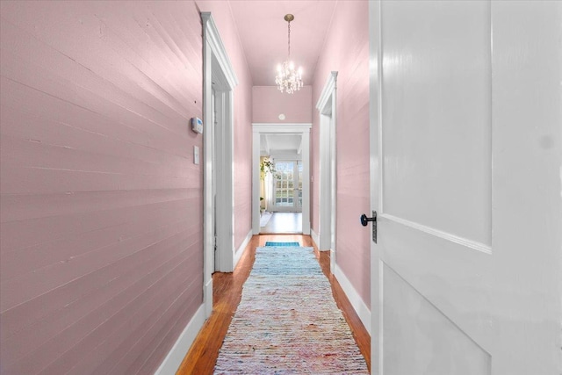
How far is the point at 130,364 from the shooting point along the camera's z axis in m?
1.12

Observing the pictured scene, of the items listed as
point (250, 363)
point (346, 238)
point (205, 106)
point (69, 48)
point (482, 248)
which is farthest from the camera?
point (346, 238)

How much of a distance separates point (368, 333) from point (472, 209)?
162 centimetres

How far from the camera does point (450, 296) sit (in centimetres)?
68

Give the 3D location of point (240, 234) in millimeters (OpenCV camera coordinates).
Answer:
(-547, 624, 4059)

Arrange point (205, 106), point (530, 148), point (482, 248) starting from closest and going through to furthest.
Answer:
point (530, 148)
point (482, 248)
point (205, 106)

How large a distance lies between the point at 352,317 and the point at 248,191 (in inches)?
124

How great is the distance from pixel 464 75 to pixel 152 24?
4.10 feet

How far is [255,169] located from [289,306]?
3.35 metres

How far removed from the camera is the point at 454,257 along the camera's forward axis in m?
0.66

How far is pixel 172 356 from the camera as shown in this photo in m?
1.52

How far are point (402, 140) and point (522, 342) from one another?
0.60 m

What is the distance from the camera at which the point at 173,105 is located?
156 cm

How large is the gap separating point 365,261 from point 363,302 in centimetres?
29

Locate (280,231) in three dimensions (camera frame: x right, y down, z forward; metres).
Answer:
(-0.01, 0.89, 6.11)

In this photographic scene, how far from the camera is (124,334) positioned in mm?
1078

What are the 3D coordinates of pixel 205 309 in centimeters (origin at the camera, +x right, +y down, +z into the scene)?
(-53, 86, 212)

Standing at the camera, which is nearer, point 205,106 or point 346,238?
point 205,106

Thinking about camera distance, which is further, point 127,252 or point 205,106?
point 205,106

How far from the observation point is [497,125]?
0.54 m

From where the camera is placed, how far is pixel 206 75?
7.06 ft

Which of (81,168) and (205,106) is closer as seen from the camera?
(81,168)

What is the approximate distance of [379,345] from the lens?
3.73 feet
